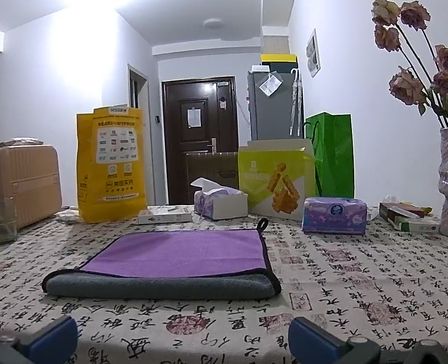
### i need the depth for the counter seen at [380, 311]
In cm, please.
Looks like 30.2cm.

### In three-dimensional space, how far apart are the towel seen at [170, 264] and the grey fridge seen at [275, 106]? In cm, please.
Close to 312.3cm.

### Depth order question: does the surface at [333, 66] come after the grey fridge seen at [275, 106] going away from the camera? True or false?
False.

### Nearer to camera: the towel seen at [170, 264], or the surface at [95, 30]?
The towel seen at [170, 264] is in front.

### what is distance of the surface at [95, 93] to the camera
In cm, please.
It's about 299.1cm away.

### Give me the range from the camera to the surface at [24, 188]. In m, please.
I'd estimate 0.761m.

